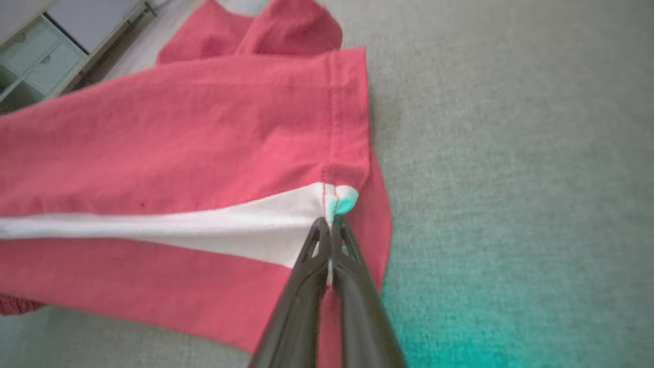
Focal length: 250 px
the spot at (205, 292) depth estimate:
0.118 m.
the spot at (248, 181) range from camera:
0.121 m.
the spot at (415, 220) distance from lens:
0.109 m.
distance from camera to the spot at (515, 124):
0.112 m.
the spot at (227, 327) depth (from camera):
0.112 m.
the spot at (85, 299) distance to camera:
0.123 m.
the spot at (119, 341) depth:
0.135 m.
